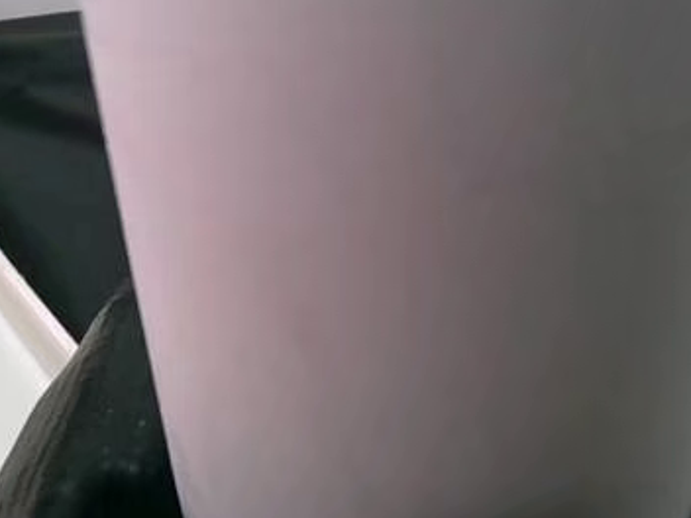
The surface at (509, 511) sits 5 cm from the camera.
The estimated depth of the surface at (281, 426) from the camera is 5 cm.
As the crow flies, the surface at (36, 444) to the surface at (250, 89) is 3 cm.
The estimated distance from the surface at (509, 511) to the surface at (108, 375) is 3 cm.
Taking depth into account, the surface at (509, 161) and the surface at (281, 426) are 2 cm apart.
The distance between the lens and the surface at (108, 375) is 6 cm.
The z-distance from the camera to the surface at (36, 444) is 6 cm.
